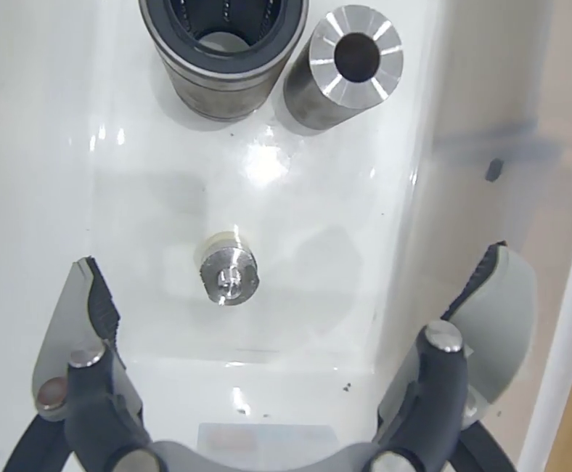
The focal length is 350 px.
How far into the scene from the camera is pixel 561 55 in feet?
0.387

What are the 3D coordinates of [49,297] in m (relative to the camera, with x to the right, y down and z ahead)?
(-0.122, 0.032, 0.173)

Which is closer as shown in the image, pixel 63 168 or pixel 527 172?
pixel 527 172

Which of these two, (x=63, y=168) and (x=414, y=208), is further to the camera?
(x=414, y=208)

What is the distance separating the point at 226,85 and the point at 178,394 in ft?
0.549

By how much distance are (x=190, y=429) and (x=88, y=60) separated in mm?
203

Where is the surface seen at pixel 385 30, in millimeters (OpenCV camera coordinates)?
(37, -78, 131)

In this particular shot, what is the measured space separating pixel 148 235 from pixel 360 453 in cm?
14.9

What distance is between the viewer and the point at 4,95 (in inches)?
6.05

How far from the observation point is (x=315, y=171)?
18.7cm

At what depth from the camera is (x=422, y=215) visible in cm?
19.2

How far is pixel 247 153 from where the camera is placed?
0.590ft

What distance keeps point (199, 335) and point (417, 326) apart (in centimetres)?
12.0

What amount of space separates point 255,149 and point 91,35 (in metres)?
0.092

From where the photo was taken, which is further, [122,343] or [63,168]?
[122,343]

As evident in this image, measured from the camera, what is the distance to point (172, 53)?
4.02 inches

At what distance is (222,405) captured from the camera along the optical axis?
7.85 inches

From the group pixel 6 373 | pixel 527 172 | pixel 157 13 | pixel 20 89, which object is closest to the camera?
pixel 157 13

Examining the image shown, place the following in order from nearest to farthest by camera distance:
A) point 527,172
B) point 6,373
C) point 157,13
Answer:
point 157,13 → point 527,172 → point 6,373

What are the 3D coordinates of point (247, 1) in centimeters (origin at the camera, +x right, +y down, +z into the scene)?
(-1.5, -8.9, 13.0)

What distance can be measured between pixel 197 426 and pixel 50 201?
0.147m

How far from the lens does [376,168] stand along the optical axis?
19.3 cm

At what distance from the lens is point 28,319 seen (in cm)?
17.3
